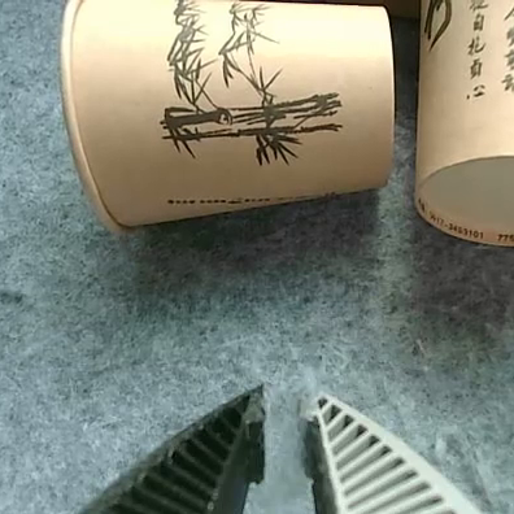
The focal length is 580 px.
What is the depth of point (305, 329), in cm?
18.8
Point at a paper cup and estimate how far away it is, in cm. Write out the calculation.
Pixel: (210, 107)
Edge pixels: (65, 113), (392, 113)
Size in the image = 392 - 65 = 327 px
Physical size ≈ 8.7 cm
Depth = focal length · physical size / size in the image = 580 · 8.7 / 327 = 15.4 cm
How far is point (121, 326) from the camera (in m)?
0.20
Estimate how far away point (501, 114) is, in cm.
14.2
